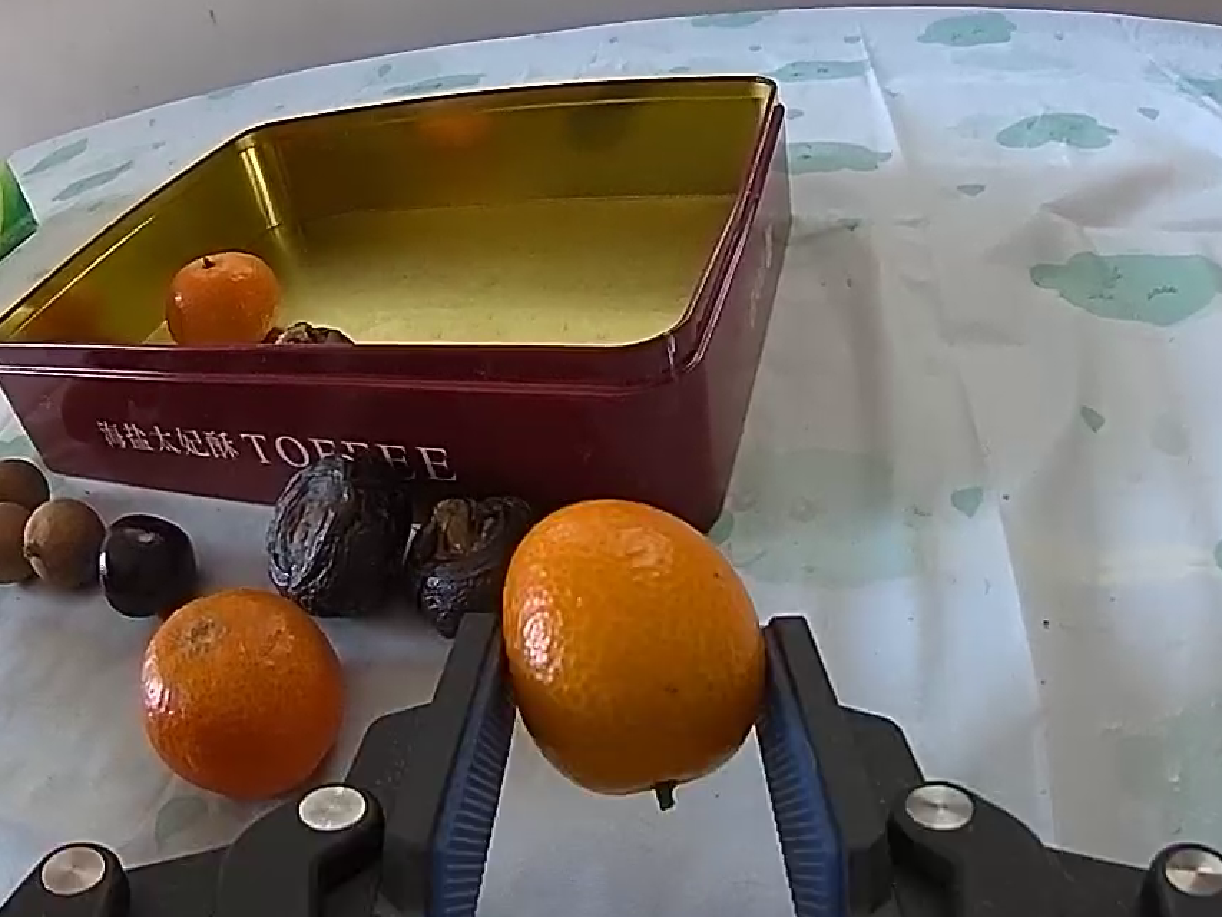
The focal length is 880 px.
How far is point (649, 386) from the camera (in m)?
0.171
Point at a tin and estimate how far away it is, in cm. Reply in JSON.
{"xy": [383, 420], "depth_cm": 19.1}
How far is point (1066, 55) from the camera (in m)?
0.449
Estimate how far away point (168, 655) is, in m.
0.146
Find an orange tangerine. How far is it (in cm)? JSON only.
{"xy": [631, 645], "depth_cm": 10.3}
